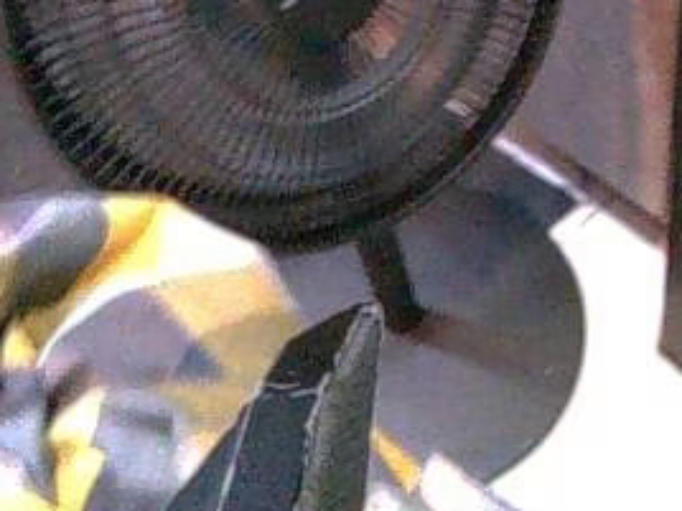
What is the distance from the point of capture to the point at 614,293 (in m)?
0.84

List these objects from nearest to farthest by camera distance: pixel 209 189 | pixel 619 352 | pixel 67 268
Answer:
pixel 67 268
pixel 209 189
pixel 619 352

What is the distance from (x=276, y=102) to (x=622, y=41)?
26.6cm

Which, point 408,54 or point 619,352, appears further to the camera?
point 619,352

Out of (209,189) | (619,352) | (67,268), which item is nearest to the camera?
(67,268)

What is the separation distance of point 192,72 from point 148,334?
252 millimetres

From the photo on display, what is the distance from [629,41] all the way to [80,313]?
18.60 inches

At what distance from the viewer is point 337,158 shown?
58.0 centimetres

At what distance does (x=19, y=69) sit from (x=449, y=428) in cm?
45.6

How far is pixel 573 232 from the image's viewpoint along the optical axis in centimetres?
87.9

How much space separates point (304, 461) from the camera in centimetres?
8.3

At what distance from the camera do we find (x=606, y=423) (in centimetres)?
79.9

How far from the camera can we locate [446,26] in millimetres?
568

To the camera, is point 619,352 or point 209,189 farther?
point 619,352

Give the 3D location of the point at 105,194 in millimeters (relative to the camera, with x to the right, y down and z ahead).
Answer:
(-117, -31, 534)

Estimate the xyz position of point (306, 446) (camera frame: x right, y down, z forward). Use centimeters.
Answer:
(-0.3, 1.5, 8.5)

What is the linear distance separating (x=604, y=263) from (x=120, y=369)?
620 millimetres

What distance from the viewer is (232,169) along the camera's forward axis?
22.01 inches

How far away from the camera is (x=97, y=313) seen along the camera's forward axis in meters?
0.32

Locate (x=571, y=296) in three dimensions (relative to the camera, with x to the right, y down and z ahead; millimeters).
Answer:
(192, 34, 852)

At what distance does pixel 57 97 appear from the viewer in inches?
20.30

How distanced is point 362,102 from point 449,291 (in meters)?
0.34
